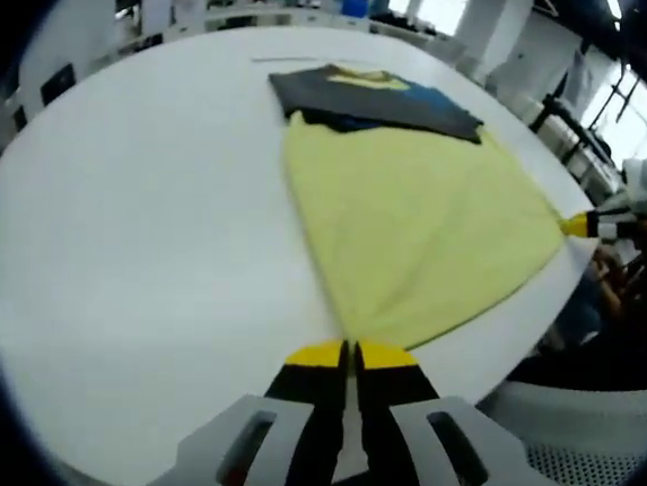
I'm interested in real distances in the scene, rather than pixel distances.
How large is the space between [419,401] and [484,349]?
109mm

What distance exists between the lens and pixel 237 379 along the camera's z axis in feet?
0.351

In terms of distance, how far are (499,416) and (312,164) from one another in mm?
247

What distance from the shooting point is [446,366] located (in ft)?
0.397

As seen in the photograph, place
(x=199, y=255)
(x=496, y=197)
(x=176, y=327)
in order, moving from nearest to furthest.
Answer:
(x=176, y=327), (x=199, y=255), (x=496, y=197)

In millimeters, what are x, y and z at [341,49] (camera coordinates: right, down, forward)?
(32, -505, 477)

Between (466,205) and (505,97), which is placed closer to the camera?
(466,205)

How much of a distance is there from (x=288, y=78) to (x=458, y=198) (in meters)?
0.290

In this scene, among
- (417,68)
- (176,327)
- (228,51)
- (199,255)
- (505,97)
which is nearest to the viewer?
(176,327)

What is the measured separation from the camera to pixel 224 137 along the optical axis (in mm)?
209

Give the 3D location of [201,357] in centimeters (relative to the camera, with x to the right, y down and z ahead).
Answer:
(-6.9, 6.3, 11.0)

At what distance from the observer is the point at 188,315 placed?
121mm

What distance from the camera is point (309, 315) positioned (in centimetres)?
13.2

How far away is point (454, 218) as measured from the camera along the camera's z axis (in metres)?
0.183

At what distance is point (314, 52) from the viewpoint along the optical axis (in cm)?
42.0

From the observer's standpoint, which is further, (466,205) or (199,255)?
(466,205)

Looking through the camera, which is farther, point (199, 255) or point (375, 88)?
point (375, 88)

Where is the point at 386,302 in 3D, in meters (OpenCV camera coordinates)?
(0.037, 0.036, 0.137)

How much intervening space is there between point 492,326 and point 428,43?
2707 millimetres

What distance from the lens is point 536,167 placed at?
308 mm

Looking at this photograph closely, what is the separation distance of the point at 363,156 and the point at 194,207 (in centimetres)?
15.1

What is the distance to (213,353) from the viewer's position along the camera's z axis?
112mm

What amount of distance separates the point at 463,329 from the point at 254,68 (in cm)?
46.9
